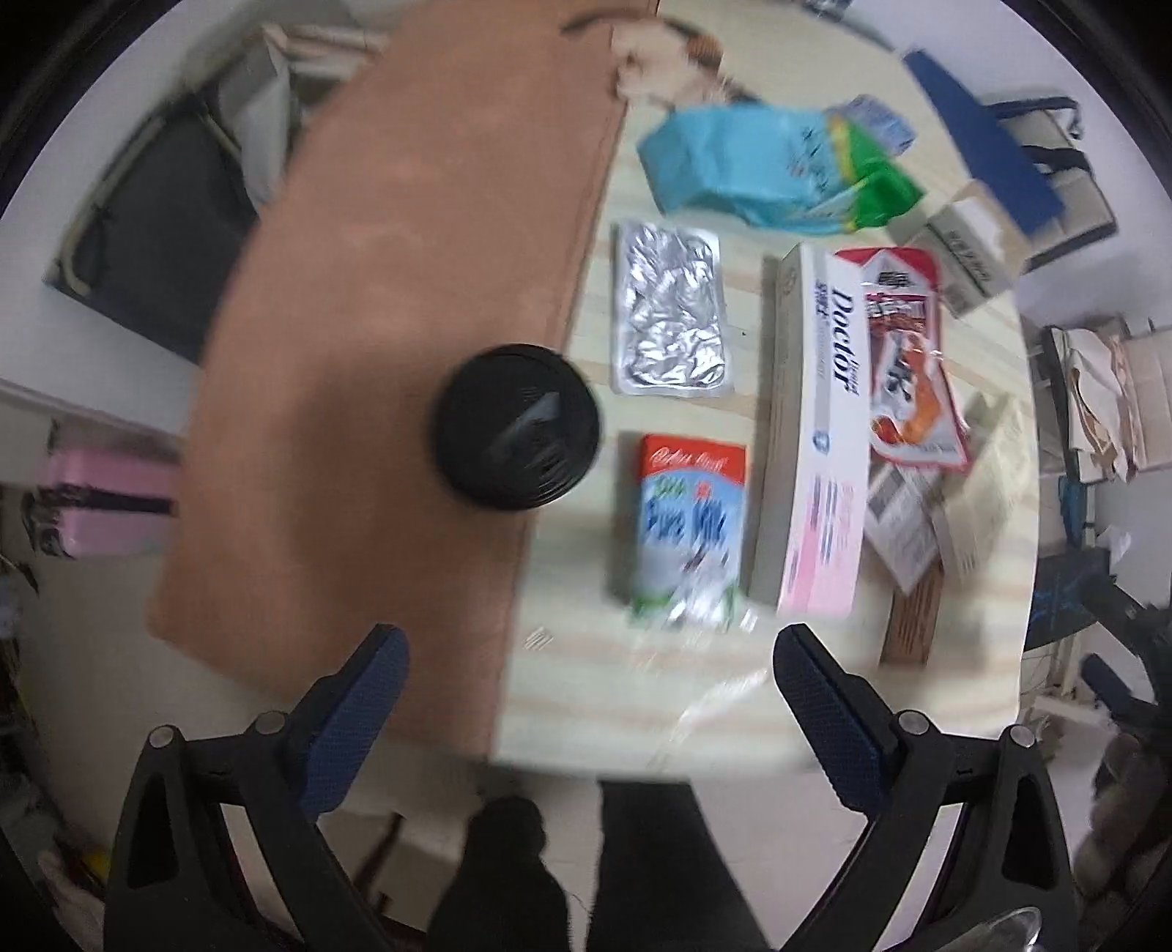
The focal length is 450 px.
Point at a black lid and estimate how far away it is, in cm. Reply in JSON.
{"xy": [516, 425], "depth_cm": 23.3}
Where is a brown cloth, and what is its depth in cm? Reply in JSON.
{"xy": [381, 308], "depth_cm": 24.0}
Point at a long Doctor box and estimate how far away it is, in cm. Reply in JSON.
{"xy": [817, 447], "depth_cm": 22.0}
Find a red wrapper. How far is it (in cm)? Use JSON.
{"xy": [913, 365], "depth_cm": 24.4}
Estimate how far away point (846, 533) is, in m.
0.219
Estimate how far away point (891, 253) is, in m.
0.236
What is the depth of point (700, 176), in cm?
22.6
